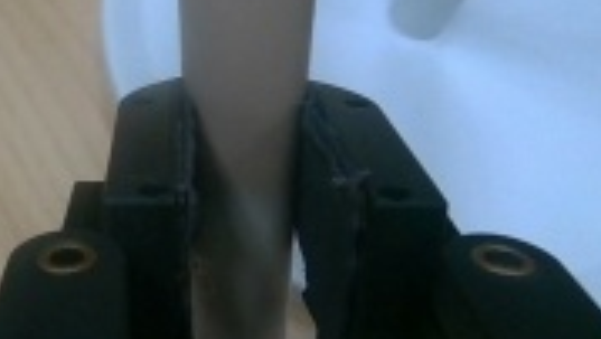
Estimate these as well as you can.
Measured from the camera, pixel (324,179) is 87 millimeters away.
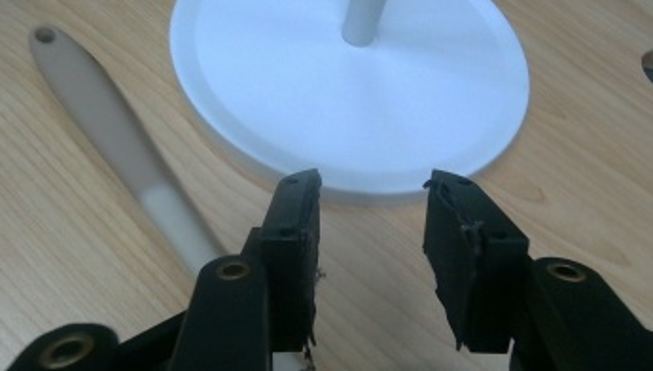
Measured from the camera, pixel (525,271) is 72 millimeters away.
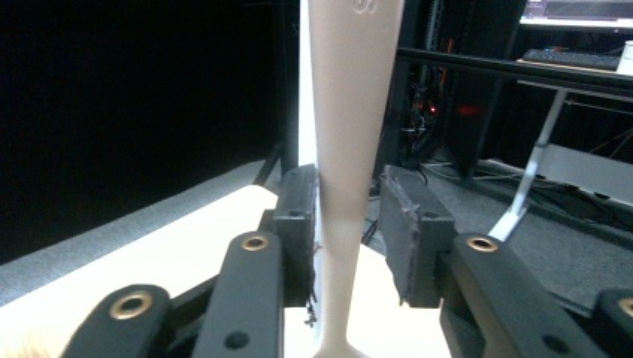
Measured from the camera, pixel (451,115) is 1851 millimeters away.
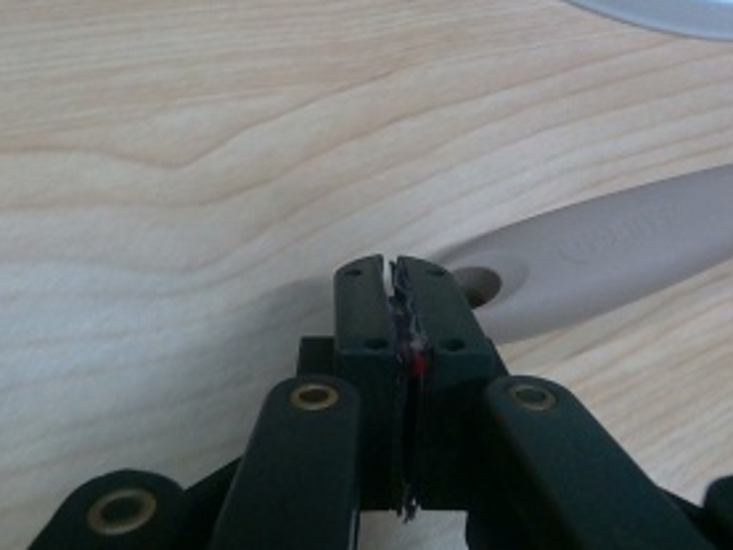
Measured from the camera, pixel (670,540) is 51 millimeters away.
